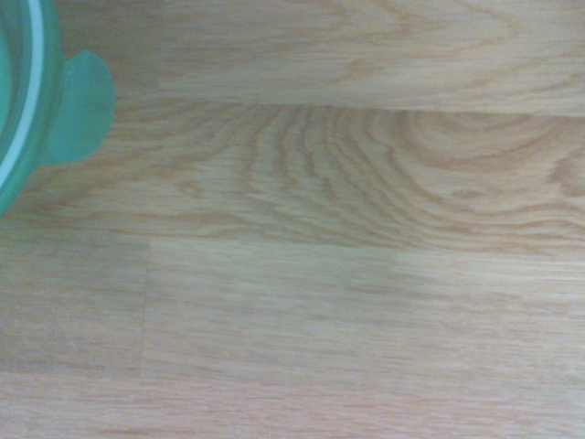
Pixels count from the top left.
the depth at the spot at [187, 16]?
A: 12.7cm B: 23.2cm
B
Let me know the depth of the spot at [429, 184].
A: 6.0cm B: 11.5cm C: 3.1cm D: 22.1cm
D
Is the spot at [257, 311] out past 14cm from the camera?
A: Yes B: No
A
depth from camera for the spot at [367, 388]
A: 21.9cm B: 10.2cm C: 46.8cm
A
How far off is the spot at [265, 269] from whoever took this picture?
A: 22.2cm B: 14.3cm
A
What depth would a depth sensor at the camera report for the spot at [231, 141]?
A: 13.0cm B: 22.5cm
B
